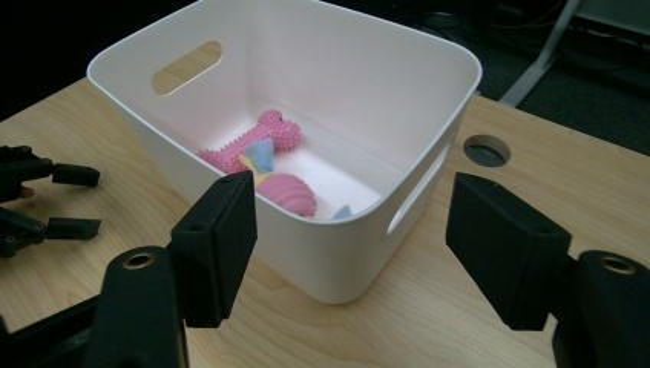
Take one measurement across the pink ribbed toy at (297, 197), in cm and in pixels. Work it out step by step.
Actual span: about 5.3 cm
Edges: (266, 178), (315, 208)
Span in the image = sqrt((315 - 266)^2 + (208 - 178)^2) = 57 px
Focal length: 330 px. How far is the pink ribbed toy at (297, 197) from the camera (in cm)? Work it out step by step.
Depth = focal length * actual span / span in the image = 330 * 5.3 / 57 = 30.7 cm
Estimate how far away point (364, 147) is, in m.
0.361
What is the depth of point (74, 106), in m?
0.467
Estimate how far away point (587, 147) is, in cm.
36.0
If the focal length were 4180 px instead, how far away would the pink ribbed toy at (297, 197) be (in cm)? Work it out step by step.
Depth = focal length * actual span / span in the image = 4180 * 5.3 / 57 = 388.7 cm
